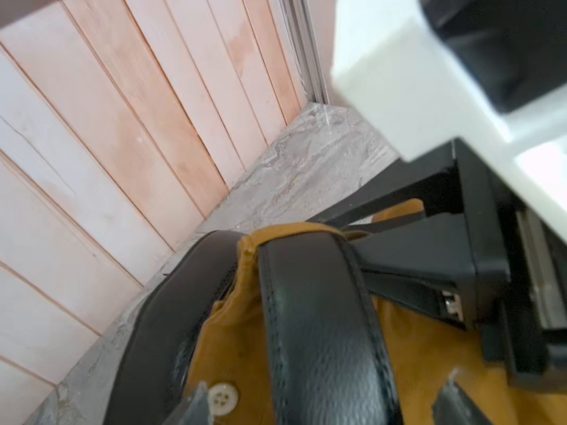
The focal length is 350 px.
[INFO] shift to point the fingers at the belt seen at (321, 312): left 0.001 m, up 0.011 m
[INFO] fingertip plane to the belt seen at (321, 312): 0.018 m
